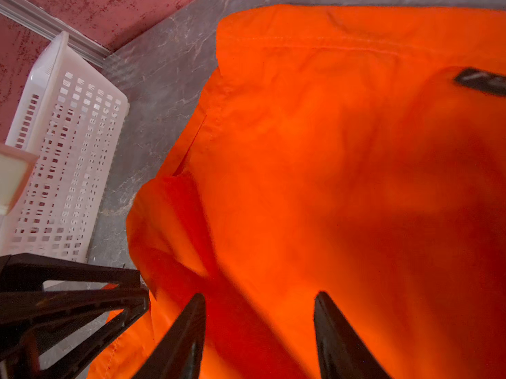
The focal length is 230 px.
To point right at the black label, I need to shift 11.7 cm right and 7.5 cm up.
With the gripper as reference, the white basket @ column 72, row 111 sits to the left.
In the wrist camera image, pointing straight at the white basket requires the gripper to move up.
Measured along the approach axis, the fingertips are short of the black label by 5.5 cm.
Along where the gripper points, the separation between its tips and the white basket is 25.8 cm.
